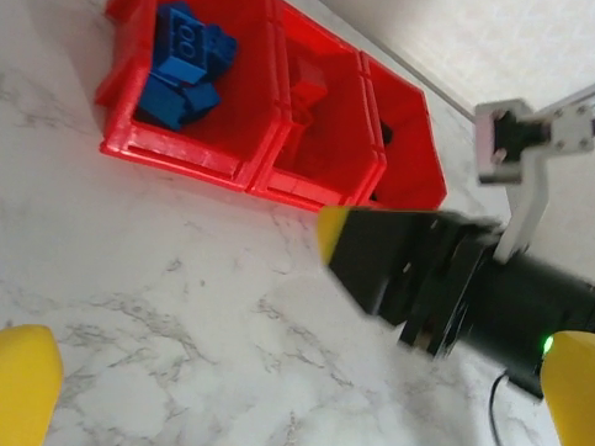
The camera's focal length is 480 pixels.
What's the z-distance of the point at 180,275 from the camera (meters)? -> approx. 0.362m
Estimate depth: the point at 500,421. Give it in meters. -> approx. 0.602m
Pick the nearer of the point at 90,264 and the point at 389,198. -> the point at 90,264
Is the point at 313,311 further back in the scene than the point at 99,336? True or false? -> true
